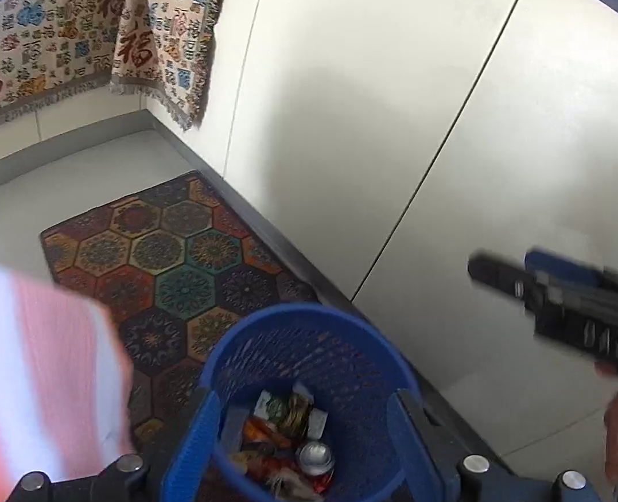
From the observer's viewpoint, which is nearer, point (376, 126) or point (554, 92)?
point (554, 92)

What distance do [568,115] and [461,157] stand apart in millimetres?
147

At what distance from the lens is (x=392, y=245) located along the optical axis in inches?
20.73

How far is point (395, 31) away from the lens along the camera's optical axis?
1.229ft

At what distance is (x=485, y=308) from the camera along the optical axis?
1.424ft

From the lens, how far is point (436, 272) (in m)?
0.476

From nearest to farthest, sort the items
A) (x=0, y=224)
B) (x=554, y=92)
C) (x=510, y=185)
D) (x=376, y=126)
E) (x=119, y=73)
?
(x=554, y=92) → (x=510, y=185) → (x=376, y=126) → (x=0, y=224) → (x=119, y=73)

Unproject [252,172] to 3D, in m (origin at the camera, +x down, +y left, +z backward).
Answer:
(-0.166, 0.117, -0.723)

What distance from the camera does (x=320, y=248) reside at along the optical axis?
0.662 metres

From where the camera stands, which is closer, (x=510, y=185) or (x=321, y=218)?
(x=510, y=185)

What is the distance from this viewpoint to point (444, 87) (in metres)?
0.364

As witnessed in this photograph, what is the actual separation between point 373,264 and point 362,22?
14.87 inches

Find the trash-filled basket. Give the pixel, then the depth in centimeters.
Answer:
[369,351], 44.6 centimeters

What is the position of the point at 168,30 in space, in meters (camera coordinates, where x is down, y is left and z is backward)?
(-0.503, 0.303, -0.623)

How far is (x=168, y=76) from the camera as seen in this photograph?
713 mm

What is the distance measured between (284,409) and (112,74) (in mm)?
895

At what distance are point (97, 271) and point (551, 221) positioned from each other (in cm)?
75.2

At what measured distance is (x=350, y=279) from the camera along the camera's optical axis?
634 mm
